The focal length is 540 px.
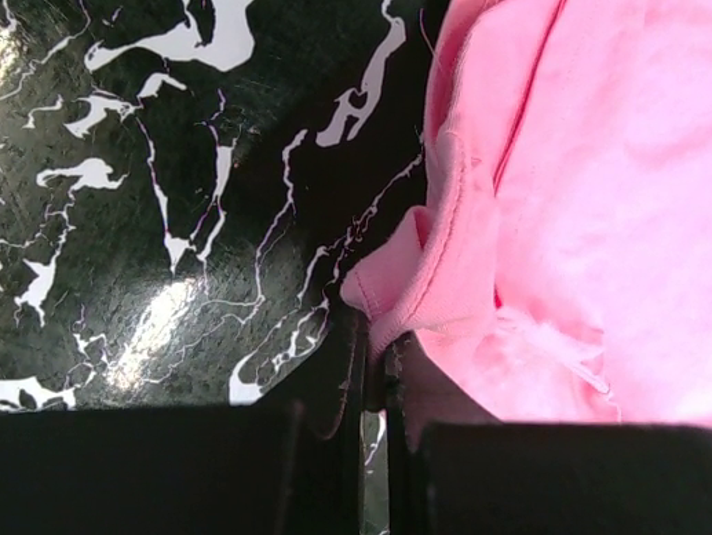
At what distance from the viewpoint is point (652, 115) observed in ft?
0.783

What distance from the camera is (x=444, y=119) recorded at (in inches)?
7.52

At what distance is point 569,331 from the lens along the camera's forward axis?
0.259 m

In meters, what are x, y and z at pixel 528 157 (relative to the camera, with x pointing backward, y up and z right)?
(-0.219, 0.046, 0.072)

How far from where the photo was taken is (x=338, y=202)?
200 mm

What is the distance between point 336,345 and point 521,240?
0.473 ft

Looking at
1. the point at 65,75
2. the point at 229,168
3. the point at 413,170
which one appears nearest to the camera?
the point at 65,75

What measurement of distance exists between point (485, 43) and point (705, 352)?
0.244m

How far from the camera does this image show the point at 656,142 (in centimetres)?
24.6

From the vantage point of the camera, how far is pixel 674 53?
0.759ft

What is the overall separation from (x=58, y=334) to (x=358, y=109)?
12.6 cm

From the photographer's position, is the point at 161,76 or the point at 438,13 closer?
the point at 161,76

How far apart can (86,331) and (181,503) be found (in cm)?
17.1

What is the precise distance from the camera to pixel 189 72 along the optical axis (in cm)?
16.8

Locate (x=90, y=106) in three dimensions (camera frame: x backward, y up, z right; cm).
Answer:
(-16.2, 4.8, -7.9)

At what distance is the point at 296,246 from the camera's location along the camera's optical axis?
199mm

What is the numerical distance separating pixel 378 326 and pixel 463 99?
0.337ft

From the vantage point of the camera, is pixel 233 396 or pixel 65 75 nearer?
pixel 65 75

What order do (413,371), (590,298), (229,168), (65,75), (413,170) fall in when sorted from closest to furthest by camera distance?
(413,371) → (65,75) → (229,168) → (413,170) → (590,298)

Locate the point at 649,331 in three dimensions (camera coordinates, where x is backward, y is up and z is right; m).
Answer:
(-0.287, -0.035, 0.162)

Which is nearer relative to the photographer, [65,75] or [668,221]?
[65,75]

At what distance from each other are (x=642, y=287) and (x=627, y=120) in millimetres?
91

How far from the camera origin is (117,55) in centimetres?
16.0
